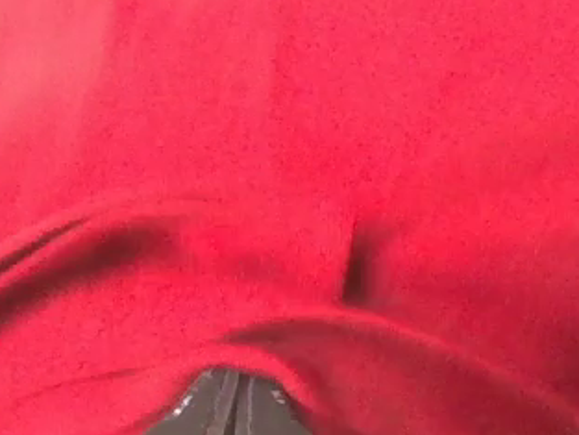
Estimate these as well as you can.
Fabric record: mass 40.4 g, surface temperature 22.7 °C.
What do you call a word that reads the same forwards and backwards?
A palindrome
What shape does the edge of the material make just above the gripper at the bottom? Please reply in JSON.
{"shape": "arch"}
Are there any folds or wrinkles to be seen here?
Yes, there are several folds running across the view.
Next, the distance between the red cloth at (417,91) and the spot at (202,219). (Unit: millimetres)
54mm.
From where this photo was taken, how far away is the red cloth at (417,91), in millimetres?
150mm.
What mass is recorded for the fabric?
The fabric's recorded mass is 40.4 g.
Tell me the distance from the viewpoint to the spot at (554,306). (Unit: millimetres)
134mm.
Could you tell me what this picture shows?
A close-up of red fabric with soft folds fills the view, with the tip of a dark grey gripper poking in at the bottom.
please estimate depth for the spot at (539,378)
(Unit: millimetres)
136mm.
